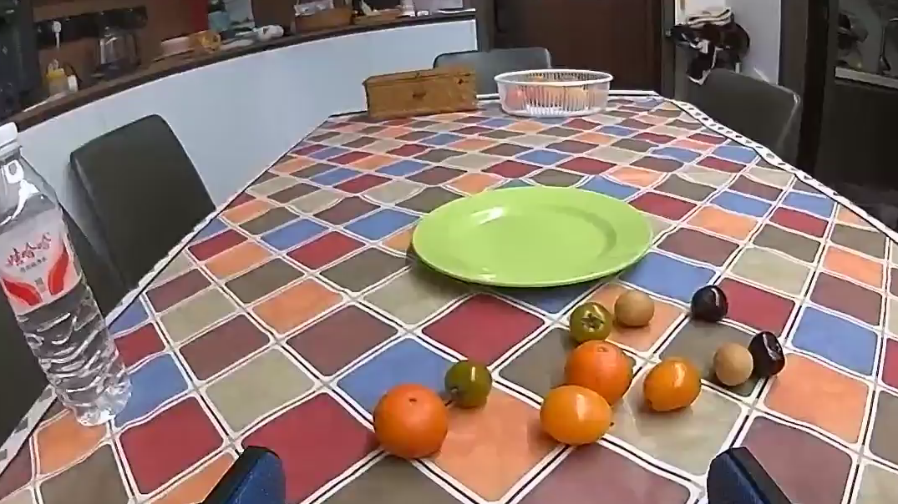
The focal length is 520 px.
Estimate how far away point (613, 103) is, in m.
1.130
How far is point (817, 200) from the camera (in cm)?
56.7
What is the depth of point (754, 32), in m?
1.850
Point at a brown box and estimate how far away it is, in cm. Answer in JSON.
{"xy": [420, 90], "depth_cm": 107.0}
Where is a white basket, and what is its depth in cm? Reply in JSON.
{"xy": [536, 93], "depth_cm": 99.0}
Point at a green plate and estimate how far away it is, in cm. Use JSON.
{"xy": [523, 237], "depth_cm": 48.8}
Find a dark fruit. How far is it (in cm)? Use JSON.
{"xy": [708, 300], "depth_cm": 35.0}
